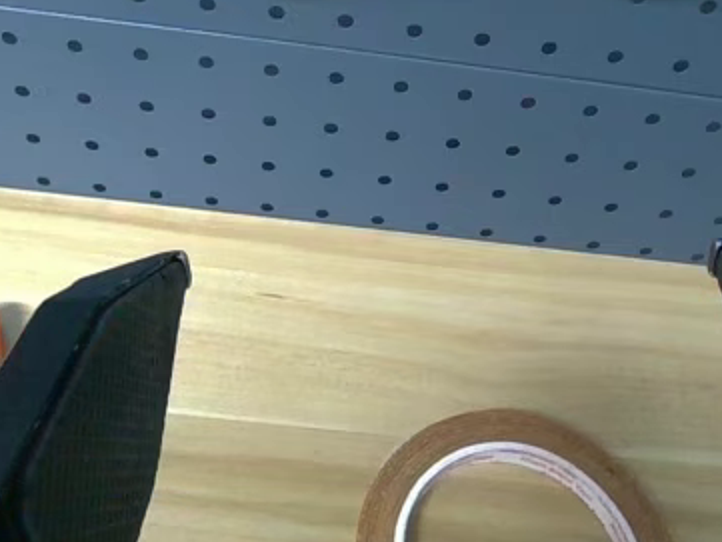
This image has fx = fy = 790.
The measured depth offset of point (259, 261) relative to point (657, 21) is 0.071 m.
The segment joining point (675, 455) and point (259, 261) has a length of 0.177 m.
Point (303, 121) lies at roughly 0.304 m from the camera.
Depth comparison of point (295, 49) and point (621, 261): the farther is point (621, 261).
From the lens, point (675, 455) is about 0.293 m away.
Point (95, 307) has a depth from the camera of 0.080 m.
